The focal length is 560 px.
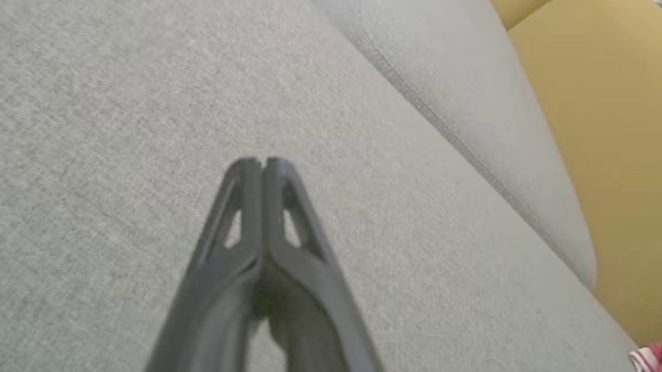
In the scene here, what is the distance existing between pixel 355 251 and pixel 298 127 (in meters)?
0.068

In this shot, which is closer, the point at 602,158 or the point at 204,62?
the point at 204,62

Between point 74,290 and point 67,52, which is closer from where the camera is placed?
point 74,290

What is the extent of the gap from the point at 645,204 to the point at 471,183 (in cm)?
62.3

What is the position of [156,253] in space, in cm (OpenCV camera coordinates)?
(-5.7, 2.2, 17.9)

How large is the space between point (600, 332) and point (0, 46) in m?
0.512

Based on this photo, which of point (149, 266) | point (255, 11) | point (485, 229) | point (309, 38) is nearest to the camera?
point (149, 266)

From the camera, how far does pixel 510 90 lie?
0.929m

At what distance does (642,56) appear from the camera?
3.955 ft

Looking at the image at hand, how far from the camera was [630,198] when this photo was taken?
0.979m

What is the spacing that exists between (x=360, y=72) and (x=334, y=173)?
5.90 inches

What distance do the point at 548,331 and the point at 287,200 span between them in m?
0.353

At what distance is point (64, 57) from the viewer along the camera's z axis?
185 millimetres

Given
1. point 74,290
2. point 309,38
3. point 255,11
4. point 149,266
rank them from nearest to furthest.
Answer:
point 74,290, point 149,266, point 255,11, point 309,38

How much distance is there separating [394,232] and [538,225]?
52.0 cm

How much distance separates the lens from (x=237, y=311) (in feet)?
0.236

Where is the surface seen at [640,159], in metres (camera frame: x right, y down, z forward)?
(0.527, -0.048, 1.016)

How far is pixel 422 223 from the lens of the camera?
332mm

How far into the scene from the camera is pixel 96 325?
0.505ft

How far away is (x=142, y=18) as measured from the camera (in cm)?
22.8

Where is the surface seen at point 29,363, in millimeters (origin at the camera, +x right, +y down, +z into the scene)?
(-77, 46, 137)

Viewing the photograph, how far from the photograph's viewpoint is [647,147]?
40.47 inches
